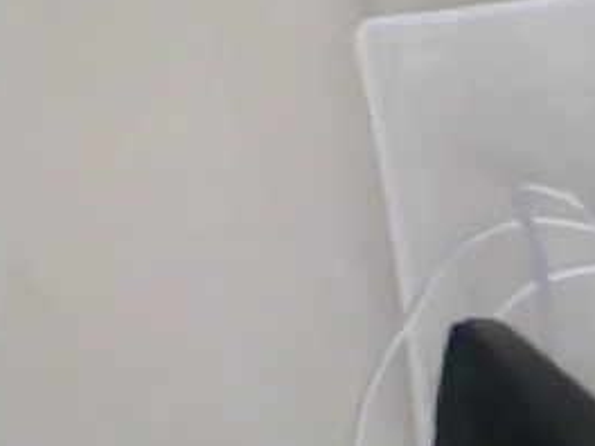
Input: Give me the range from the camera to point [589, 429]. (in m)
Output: Around 0.098 metres.
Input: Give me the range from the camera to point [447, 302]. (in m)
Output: Around 0.213 metres.
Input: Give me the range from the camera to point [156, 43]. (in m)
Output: Around 0.227 metres.
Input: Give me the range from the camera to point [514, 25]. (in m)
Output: Around 0.214 metres.
